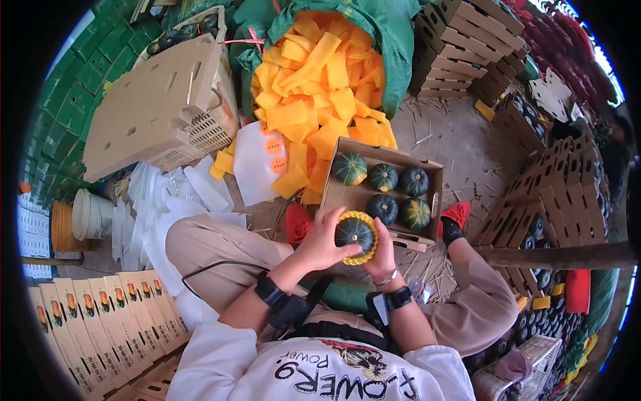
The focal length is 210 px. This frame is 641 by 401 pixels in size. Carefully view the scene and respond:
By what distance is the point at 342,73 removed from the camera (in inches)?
20.27

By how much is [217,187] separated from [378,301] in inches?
25.91

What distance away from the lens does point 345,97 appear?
20.31 inches

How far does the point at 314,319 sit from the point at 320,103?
1.759ft

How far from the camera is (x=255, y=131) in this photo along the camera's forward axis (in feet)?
2.00

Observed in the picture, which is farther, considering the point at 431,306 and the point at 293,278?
the point at 431,306

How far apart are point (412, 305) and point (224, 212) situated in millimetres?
651

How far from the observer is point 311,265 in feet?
1.10

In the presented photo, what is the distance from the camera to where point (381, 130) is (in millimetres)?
590

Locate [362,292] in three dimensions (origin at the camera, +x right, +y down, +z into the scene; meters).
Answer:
(0.083, 0.216, 0.495)

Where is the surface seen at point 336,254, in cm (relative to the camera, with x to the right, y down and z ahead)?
(0.9, 8.0, 35.3)

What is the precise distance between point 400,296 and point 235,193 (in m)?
0.63

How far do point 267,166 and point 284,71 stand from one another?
12.78 inches

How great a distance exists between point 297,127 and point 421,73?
1.921 ft

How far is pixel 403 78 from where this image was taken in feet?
1.66

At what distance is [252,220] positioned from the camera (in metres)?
0.68

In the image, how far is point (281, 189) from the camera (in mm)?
667

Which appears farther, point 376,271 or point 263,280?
point 376,271

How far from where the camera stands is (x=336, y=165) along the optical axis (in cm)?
51.3

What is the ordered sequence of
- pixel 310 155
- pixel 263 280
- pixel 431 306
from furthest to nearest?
1. pixel 310 155
2. pixel 431 306
3. pixel 263 280

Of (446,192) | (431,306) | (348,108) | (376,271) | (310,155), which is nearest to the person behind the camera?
(376,271)

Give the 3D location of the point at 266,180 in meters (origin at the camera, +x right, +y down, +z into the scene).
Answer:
(-0.216, -0.093, 0.659)
